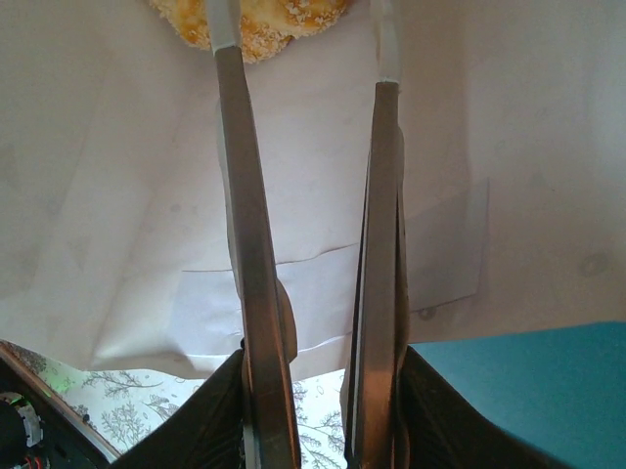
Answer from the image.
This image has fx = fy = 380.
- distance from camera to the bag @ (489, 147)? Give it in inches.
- ~8.8 inches.
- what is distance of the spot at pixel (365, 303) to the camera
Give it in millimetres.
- ~86 millimetres.
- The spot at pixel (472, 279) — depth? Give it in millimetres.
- ~232 millimetres.
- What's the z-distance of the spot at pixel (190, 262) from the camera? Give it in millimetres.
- ~290 millimetres.
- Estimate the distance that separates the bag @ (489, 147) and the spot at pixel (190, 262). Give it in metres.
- ~0.221 metres.
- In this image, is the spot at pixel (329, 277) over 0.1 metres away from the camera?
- Yes.
